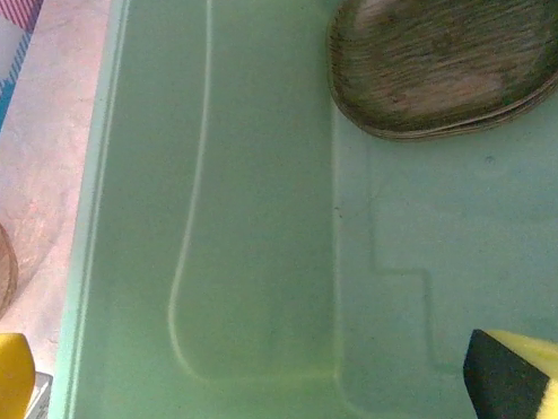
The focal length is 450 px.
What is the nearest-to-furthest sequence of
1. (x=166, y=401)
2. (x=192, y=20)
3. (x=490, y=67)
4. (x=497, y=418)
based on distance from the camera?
(x=497, y=418) → (x=166, y=401) → (x=192, y=20) → (x=490, y=67)

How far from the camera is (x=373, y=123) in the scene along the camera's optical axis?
287 millimetres

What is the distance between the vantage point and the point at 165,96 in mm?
187

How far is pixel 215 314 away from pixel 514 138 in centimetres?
20.4

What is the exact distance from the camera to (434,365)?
0.877ft

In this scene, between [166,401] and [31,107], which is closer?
[166,401]

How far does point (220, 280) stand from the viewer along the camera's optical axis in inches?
8.10

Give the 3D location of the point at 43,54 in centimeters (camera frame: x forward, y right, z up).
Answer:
(57.1, -32.2, 21.2)

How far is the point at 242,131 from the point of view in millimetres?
233

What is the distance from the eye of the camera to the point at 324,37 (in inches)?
13.18

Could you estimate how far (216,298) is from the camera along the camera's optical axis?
7.96 inches

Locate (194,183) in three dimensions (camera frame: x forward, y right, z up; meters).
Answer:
(0.197, -0.038, 0.012)

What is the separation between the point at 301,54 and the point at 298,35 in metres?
0.014

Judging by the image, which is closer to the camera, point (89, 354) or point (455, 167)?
point (89, 354)

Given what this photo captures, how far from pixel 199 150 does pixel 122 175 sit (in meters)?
0.047

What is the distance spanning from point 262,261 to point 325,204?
8.7 centimetres

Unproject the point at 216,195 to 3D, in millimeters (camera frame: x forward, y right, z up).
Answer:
(209, -30, 7)

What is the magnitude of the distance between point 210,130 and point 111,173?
6.4cm

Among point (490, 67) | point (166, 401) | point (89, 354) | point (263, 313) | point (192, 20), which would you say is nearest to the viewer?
point (89, 354)

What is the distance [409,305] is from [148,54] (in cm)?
20.8

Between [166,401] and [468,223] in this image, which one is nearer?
[166,401]

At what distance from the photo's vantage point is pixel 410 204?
0.961ft

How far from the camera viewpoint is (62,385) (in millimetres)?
140
